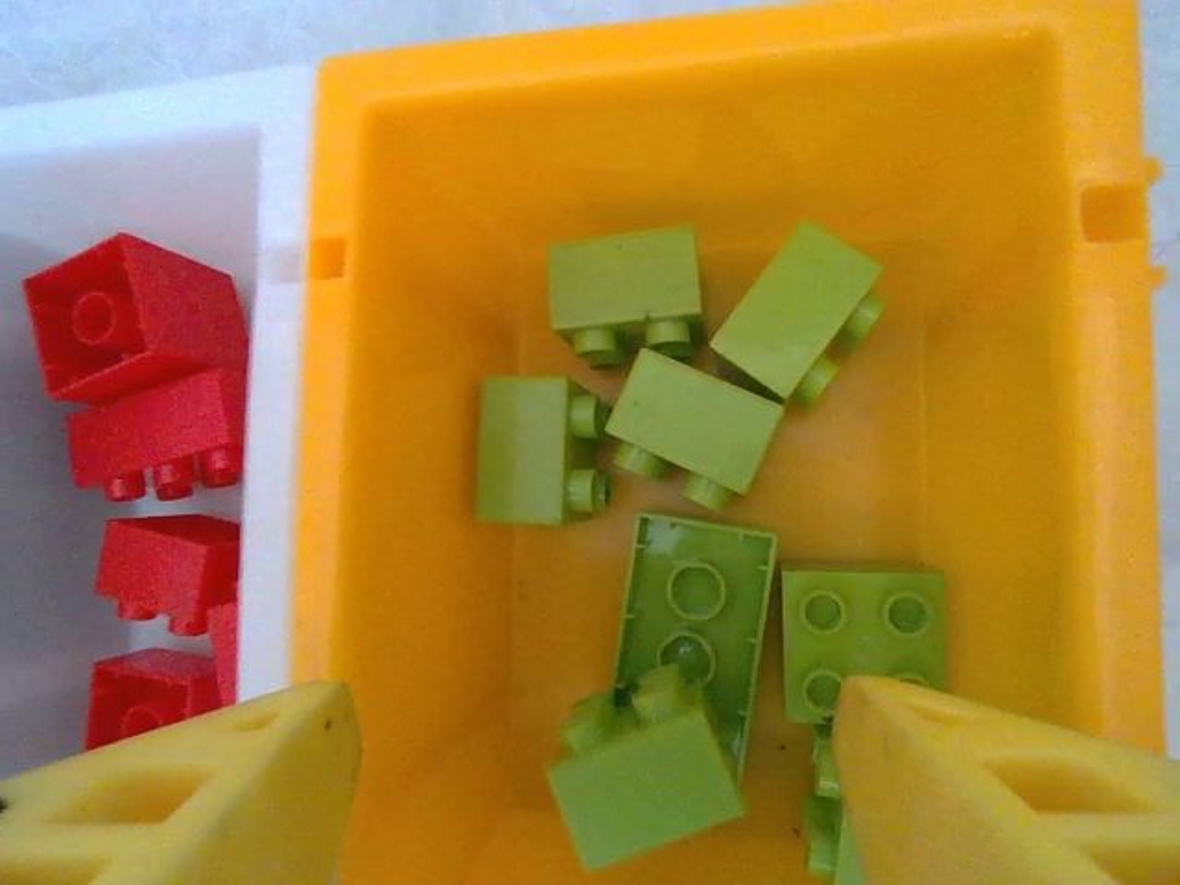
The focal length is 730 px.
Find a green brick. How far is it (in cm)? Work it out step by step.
Pixel: (850, 622)
Edge pixels: (784, 644), (944, 644)
Size in the image = 944 - 784 = 160 px
Real size ≈ 3.1 cm
Distance = focal length × real size / size in the image = 730 × 3.1 / 160 = 14.1 cm
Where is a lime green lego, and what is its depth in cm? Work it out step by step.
Pixel: (624, 290)
Edge pixels: (549, 307), (700, 290)
Size in the image = √((700 - 549)² + (307 - 290)²) = 152 px
Real size ≈ 3.2 cm
Distance = focal length × real size / size in the image = 730 × 3.2 / 152 = 15.4 cm
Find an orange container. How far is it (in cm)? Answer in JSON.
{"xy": [961, 137], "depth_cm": 11.2}
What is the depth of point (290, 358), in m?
0.118
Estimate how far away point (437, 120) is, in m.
0.117
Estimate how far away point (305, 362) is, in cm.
11.6
